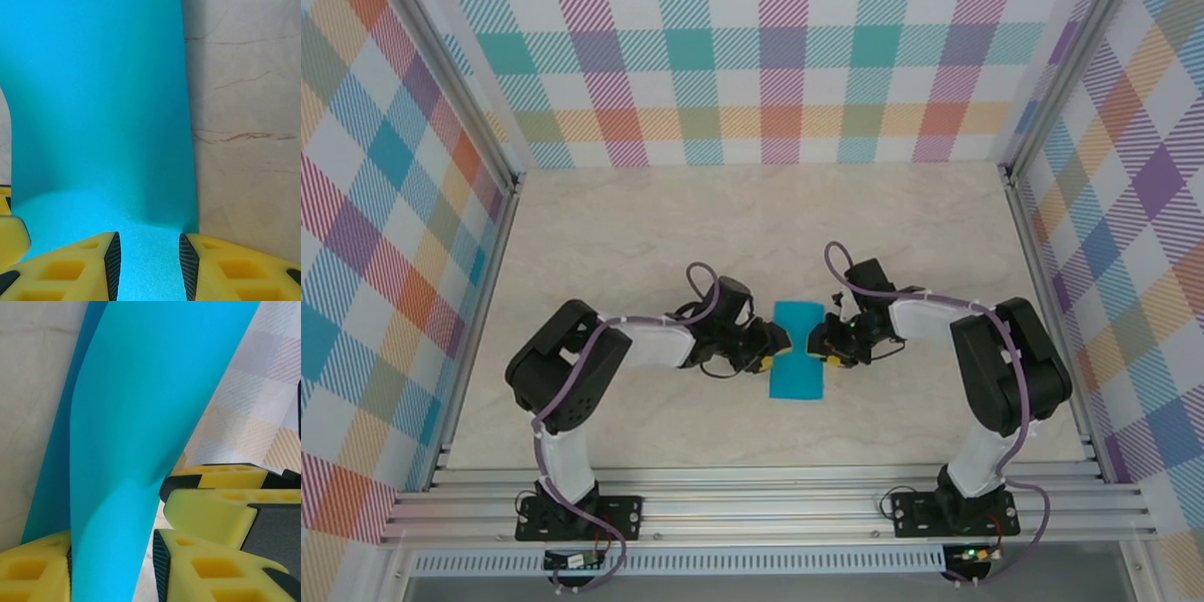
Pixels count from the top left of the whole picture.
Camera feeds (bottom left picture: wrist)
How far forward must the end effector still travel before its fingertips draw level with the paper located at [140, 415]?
~26 millimeters
